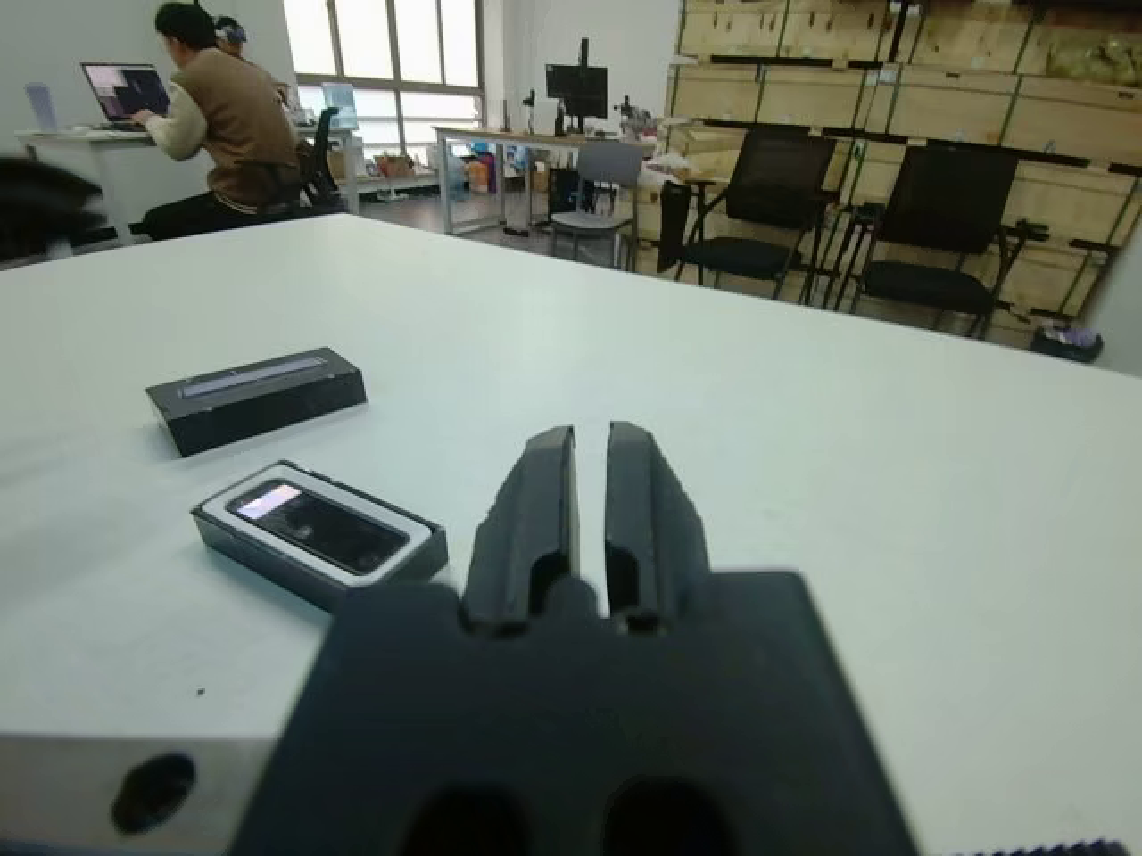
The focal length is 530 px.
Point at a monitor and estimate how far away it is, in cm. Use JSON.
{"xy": [125, 90], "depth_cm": 219.0}
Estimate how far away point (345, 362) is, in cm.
37.8
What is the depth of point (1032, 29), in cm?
201.9
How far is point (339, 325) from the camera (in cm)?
51.3
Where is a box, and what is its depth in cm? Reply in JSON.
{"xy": [227, 405], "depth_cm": 31.7}
